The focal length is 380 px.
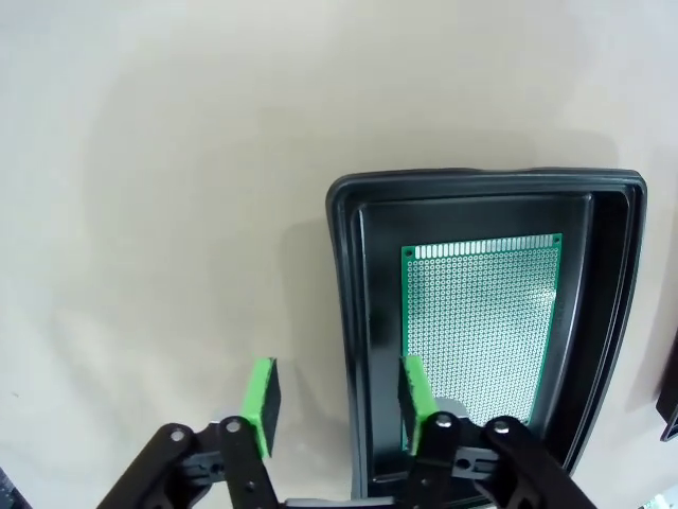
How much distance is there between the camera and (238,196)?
150 mm

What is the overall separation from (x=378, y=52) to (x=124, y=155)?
113 mm

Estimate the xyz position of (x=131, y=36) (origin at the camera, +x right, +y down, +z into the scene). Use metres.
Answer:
(-0.088, -0.094, 0.125)

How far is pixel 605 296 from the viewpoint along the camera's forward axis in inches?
6.02

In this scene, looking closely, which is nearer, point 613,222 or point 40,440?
point 613,222

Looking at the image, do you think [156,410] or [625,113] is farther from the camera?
[156,410]

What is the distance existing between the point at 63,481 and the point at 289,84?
331mm

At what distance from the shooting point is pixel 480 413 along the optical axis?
19.2 centimetres

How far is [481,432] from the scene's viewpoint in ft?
0.36

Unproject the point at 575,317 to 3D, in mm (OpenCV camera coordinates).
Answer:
(125, 31, 173)

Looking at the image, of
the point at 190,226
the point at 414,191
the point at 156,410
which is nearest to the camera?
the point at 414,191

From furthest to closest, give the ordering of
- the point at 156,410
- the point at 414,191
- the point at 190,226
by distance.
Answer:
the point at 156,410 > the point at 190,226 > the point at 414,191

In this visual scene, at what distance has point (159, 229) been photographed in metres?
0.15

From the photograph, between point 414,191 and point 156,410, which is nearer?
point 414,191

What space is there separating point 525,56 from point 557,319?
0.425 feet

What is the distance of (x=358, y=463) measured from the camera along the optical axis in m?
0.16

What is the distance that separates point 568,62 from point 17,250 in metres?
0.29

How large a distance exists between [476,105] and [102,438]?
10.97 inches

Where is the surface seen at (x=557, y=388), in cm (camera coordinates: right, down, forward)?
(12.7, 7.6, 18.9)

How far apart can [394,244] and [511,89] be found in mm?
84

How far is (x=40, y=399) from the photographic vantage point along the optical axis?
182 millimetres

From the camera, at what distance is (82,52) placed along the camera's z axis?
4.88 inches

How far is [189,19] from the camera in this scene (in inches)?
4.91
